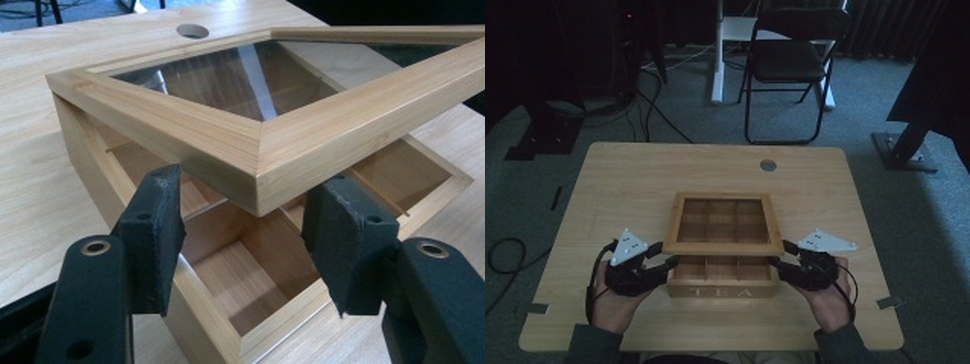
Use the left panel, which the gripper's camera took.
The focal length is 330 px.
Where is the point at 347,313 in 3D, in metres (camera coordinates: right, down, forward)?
(0.025, 0.031, 0.081)

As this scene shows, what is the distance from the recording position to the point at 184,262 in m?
0.17

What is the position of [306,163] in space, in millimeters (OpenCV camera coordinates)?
(18, -5, 93)

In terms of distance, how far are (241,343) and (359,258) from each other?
9.4cm

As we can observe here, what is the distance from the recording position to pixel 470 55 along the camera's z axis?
0.605 feet

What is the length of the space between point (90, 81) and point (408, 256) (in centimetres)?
20.4

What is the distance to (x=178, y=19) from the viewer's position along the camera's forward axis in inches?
20.32

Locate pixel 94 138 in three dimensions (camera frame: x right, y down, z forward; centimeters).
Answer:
(-9.8, -2.9, 20.9)

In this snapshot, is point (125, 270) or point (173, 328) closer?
point (125, 270)

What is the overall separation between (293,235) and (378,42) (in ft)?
0.60

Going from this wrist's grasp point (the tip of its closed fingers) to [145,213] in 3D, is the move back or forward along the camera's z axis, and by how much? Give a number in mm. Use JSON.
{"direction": "back", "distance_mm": 38}

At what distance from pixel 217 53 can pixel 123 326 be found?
29.7cm

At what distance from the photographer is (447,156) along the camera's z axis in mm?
402

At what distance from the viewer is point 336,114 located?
0.374 ft

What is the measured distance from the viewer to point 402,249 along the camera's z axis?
0.07 m

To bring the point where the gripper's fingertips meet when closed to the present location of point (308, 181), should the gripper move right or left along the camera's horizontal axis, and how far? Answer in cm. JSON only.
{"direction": "right", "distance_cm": 1.9}

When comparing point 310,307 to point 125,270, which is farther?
point 310,307

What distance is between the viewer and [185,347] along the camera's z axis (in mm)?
193

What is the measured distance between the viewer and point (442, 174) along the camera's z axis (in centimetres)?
26.1

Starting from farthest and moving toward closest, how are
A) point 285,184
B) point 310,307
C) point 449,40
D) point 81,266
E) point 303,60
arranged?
1. point 303,60
2. point 449,40
3. point 310,307
4. point 285,184
5. point 81,266

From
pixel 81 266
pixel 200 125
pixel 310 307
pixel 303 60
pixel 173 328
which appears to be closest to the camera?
pixel 81 266

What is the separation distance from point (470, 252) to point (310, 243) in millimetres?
281

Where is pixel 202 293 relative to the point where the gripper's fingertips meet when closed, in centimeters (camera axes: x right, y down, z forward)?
(-2.0, 5.2, 4.5)

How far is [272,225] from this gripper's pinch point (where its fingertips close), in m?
0.11

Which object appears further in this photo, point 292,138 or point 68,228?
point 68,228

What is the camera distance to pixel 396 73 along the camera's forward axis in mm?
166

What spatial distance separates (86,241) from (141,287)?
0.67 inches
